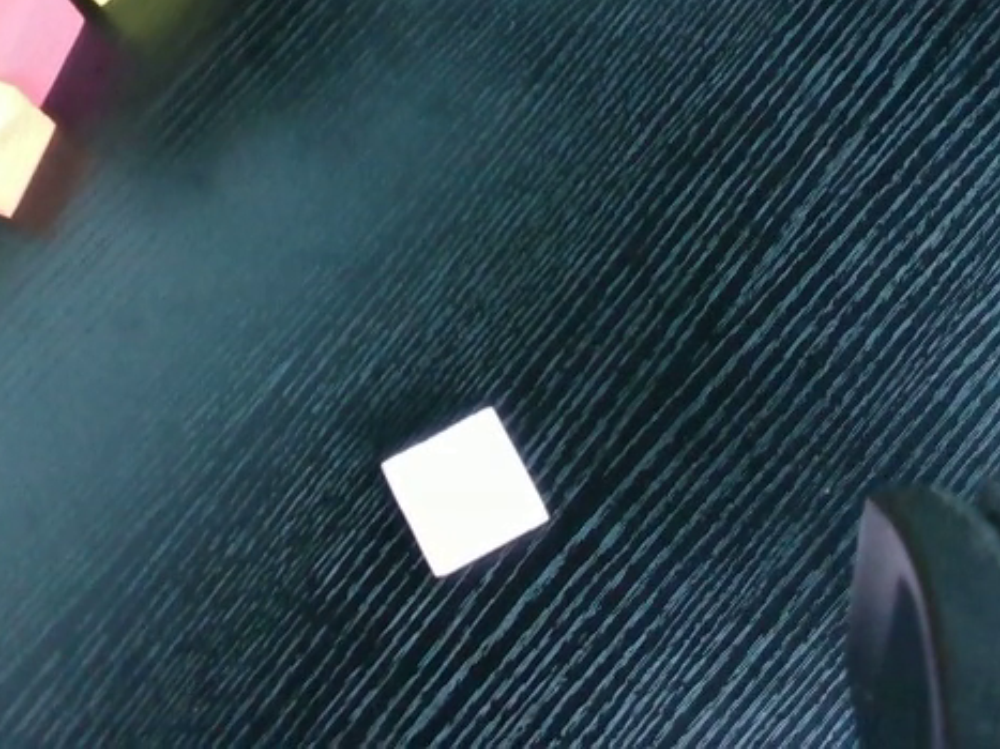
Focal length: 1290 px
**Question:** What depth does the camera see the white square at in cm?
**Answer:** The camera sees the white square at a depth of 38.2 cm.

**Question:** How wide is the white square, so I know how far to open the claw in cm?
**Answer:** The physical width of the white square comes out to 3.7 cm.

